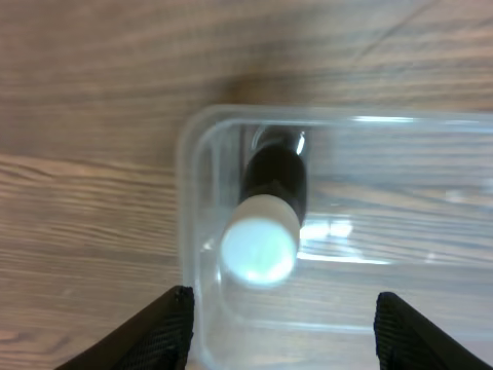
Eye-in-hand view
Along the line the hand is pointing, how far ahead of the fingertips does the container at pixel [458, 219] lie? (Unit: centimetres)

13.5 cm.

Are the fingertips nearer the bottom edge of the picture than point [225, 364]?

No.

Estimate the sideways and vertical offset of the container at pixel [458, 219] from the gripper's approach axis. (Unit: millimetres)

Right by 128 mm, then down by 55 mm.

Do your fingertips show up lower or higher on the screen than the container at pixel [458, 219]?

Lower.

